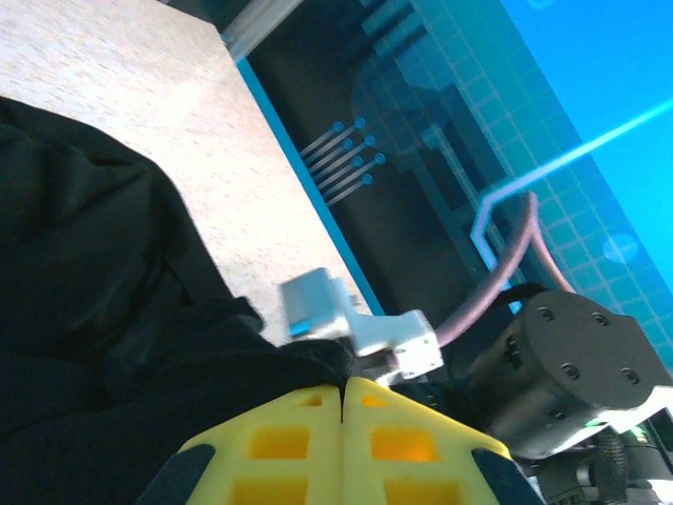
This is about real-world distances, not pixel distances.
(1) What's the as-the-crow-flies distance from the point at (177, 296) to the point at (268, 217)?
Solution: About 24 centimetres
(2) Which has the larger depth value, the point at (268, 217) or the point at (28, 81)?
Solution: The point at (268, 217)
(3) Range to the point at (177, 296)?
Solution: About 38 centimetres
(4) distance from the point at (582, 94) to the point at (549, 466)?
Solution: About 54 centimetres
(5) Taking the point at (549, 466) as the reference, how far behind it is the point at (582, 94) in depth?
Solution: About 35 centimetres
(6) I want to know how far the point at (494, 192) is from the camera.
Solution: About 65 centimetres
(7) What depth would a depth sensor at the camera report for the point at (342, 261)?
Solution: About 72 centimetres
